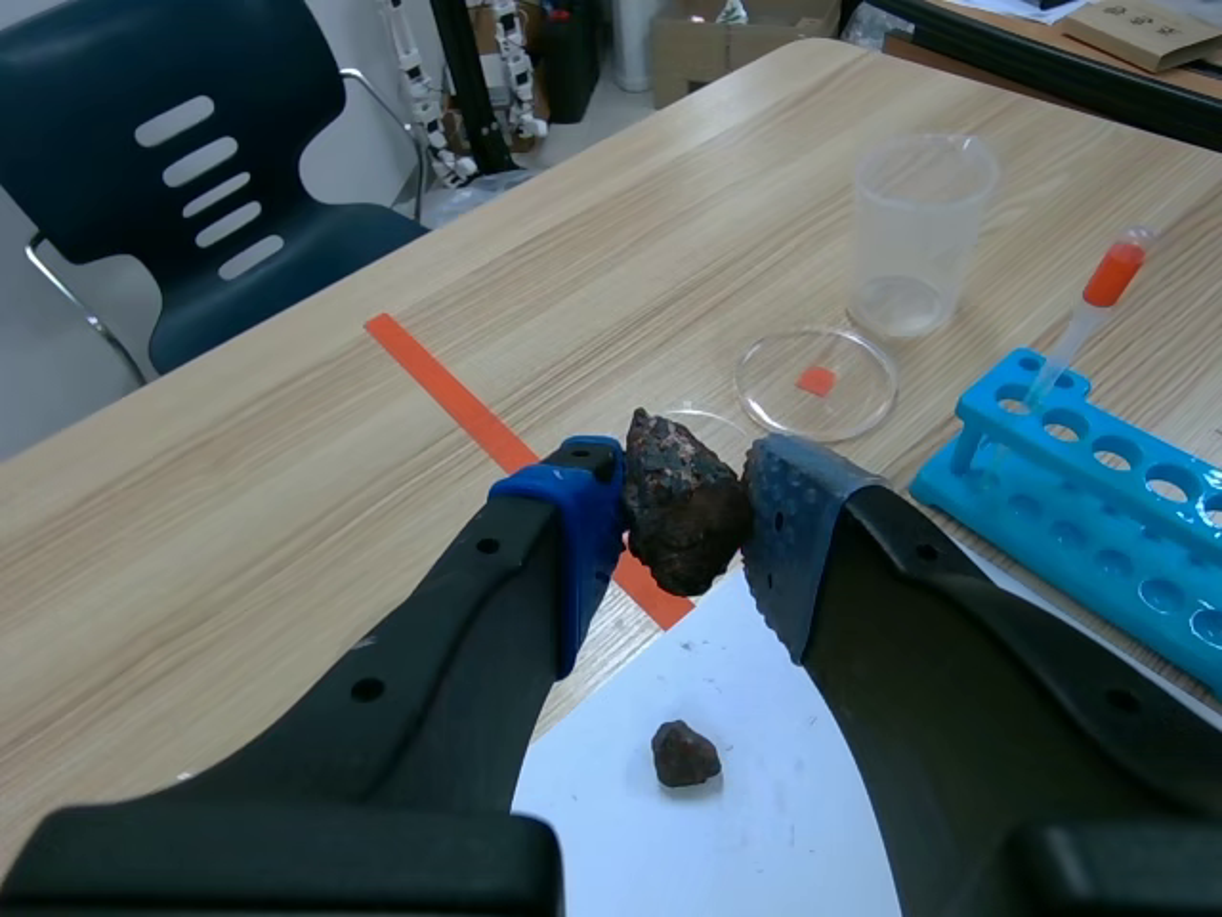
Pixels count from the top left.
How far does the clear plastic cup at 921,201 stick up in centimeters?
Around 9.0 centimetres

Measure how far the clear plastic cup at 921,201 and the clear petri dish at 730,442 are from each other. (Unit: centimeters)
Around 19.8 centimetres

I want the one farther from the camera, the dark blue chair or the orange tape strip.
The dark blue chair

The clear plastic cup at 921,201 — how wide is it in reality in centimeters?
Around 6.5 centimetres

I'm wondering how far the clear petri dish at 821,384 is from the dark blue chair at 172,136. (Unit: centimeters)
Around 94.6 centimetres

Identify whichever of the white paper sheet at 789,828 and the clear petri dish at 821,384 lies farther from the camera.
The clear petri dish

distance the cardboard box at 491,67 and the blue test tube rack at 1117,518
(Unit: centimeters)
Around 206.4 centimetres

